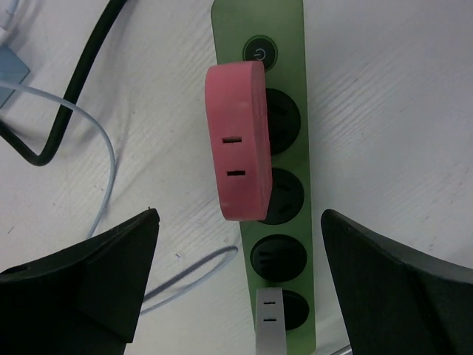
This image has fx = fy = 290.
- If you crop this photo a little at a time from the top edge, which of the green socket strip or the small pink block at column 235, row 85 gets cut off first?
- The green socket strip.
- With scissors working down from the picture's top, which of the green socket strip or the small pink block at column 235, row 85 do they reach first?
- The green socket strip.
